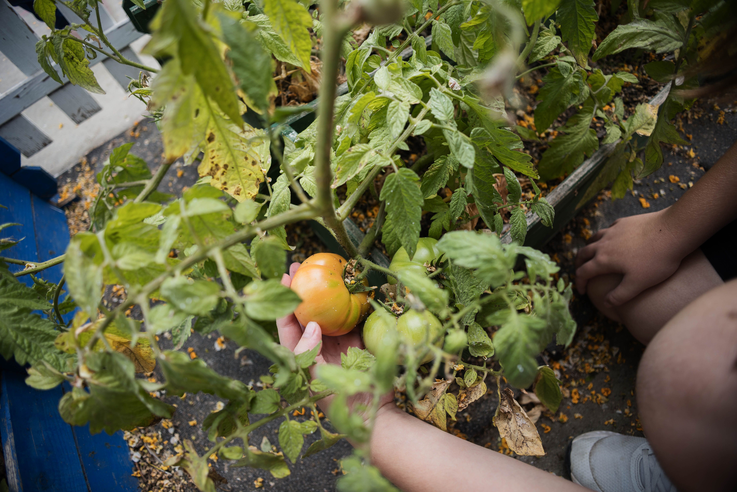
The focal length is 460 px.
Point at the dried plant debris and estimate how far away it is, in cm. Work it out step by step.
Position in the image: (516, 426)
Endpoints: (500, 393), (533, 455)
Size in pixels = sqrt((533 - 500)^2 + (455 - 393)^2) = 70 px
Real size: about 6.8 cm
Depth = focal length * real size / size in pixels = 460 * 6.8 / 70 = 44.7 cm
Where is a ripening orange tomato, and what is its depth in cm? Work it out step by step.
Position in the image: (328, 295)
Endpoints: (306, 259), (349, 330)
Size in pixels = sqrt((349 - 306)^2 + (330 - 259)^2) = 83 px
Real size: about 8.4 cm
Depth = focal length * real size / size in pixels = 460 * 8.4 / 83 = 46.6 cm
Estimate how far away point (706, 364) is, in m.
0.271
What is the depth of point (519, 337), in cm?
28.2
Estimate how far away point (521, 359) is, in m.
0.282
